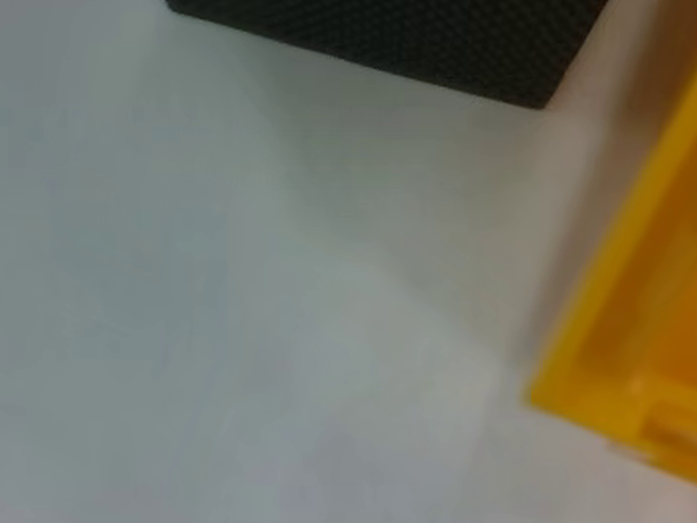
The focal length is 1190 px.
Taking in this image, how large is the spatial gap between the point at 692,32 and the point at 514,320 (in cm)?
6.0

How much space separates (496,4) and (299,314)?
6.7 centimetres

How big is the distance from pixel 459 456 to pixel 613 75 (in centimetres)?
7.1

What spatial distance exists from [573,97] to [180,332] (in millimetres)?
80

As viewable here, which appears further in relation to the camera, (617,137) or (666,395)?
(617,137)

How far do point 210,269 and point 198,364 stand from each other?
0.054ft

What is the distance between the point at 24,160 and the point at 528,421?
0.324 feet

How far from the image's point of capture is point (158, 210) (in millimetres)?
209

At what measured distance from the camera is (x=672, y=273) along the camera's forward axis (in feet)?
0.42

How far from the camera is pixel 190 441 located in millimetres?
203

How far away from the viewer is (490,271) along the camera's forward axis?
0.678ft

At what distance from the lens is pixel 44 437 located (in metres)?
0.20

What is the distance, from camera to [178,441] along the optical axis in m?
0.20

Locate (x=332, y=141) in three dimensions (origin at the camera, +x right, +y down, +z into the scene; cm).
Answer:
(-0.3, -2.1, 21.0)

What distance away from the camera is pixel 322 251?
0.681 feet

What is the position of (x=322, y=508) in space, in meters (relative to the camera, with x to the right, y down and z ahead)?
(-0.004, 0.041, 0.201)

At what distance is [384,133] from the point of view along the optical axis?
211 millimetres

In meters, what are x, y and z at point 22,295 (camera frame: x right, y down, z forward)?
(-0.057, 0.006, 0.207)

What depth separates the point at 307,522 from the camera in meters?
0.20

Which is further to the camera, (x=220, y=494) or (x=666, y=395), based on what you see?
(x=220, y=494)

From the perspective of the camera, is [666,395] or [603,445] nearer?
[666,395]
